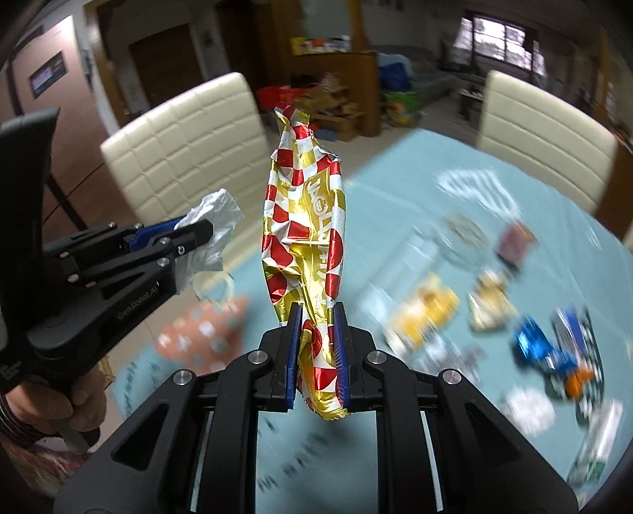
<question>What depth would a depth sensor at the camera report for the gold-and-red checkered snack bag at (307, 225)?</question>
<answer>Its depth is about 5.6 inches.</answer>
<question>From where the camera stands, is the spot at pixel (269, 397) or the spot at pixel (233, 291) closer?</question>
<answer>The spot at pixel (269, 397) sits closer.</answer>
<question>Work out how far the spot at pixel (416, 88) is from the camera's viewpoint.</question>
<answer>Somewhere near 85.8 inches.</answer>
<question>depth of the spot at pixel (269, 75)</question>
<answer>I'd say 86.3 inches.</answer>
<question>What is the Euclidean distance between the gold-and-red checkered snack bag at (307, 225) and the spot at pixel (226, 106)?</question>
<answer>approx 20.7 inches</answer>
